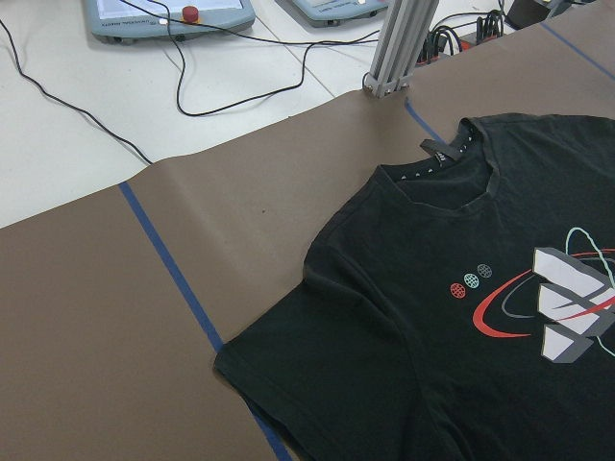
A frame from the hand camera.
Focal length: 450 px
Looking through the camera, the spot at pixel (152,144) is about 27 in away.
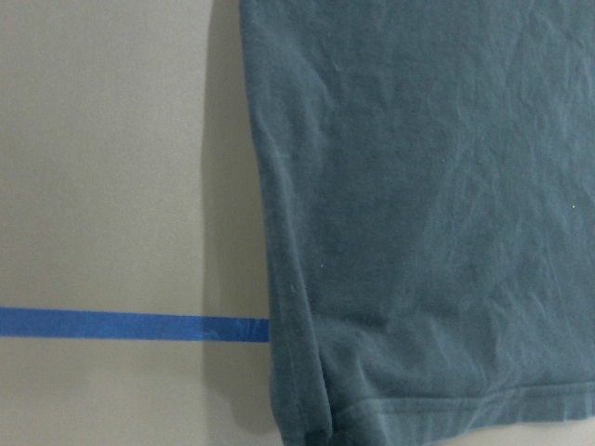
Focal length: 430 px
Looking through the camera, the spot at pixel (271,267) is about 7 in away.
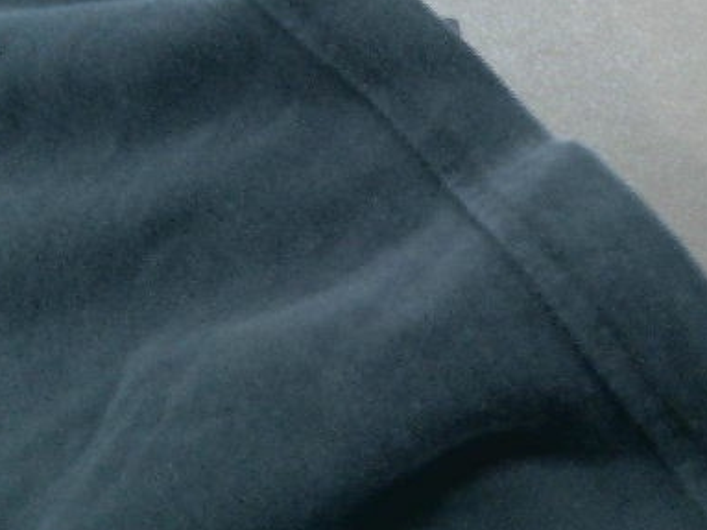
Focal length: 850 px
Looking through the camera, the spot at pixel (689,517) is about 5 in away.
